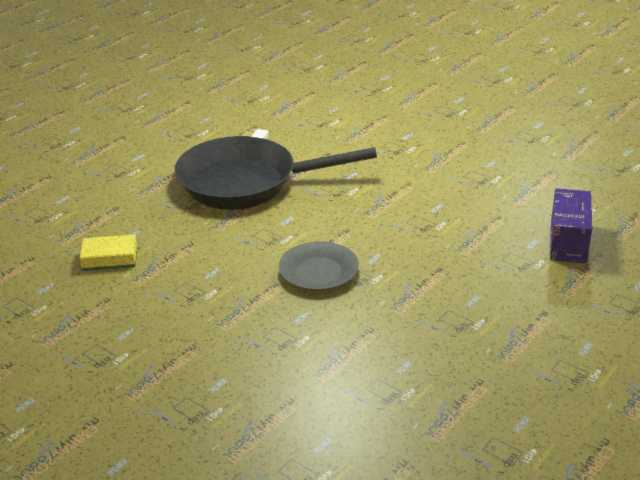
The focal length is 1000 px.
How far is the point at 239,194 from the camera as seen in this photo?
1.986 meters

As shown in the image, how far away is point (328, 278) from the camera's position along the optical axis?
1751 mm

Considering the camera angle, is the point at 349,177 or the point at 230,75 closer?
the point at 349,177

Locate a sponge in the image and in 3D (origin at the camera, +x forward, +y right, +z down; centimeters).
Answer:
(108, 252), at (178.7, -38.0, 2.2)

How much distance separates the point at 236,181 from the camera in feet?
6.651

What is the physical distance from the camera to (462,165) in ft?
6.769

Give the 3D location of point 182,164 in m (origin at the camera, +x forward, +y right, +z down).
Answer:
(2.028, -0.280, -0.154)

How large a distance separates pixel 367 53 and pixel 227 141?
598 mm

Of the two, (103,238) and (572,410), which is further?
(103,238)

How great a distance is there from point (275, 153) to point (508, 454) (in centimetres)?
89.3

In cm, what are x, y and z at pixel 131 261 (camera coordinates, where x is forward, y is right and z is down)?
(179.2, -33.9, 3.9)

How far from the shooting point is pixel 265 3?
9.268 feet

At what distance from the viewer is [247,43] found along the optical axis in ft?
8.531

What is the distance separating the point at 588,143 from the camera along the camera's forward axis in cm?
212.4

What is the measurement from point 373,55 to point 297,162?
2.069 feet

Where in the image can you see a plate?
(318, 265)

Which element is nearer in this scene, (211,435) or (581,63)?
(211,435)

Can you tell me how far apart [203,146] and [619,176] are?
33.59 inches

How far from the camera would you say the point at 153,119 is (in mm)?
2267
